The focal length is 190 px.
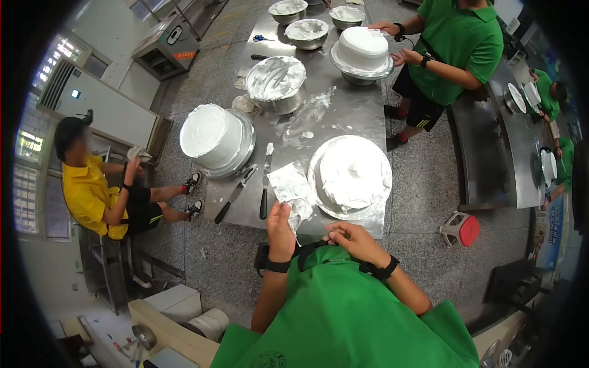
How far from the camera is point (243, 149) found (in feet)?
2.15

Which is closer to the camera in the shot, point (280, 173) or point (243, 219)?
point (280, 173)

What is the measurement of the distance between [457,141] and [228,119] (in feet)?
6.17

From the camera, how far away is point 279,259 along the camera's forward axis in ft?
1.34

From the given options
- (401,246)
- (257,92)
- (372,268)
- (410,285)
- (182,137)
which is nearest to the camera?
(410,285)

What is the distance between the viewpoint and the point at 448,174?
131.8 centimetres

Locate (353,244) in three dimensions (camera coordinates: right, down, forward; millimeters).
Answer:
(121, 129, 398)

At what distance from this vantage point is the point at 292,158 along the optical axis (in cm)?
76.1

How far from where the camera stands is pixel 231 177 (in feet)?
2.57

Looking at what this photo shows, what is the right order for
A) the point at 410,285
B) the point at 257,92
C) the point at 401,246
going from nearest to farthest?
the point at 410,285, the point at 257,92, the point at 401,246

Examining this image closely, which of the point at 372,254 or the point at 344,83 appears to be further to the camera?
the point at 344,83

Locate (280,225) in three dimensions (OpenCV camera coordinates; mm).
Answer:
(-43, 86, 419)

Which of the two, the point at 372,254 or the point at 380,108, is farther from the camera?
the point at 380,108

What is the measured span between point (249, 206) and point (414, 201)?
1.32 metres

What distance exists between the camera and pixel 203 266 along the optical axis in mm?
1468

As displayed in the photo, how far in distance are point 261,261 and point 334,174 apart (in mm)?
303

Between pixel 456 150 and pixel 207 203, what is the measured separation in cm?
203.6

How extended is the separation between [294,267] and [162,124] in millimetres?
2107

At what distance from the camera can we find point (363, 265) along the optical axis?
43.7 centimetres

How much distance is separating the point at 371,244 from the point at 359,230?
0.142ft

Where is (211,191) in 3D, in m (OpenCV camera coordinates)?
(-0.401, 0.020, 0.787)

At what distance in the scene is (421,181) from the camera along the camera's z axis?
1.36m

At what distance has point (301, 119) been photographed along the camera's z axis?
0.78 metres
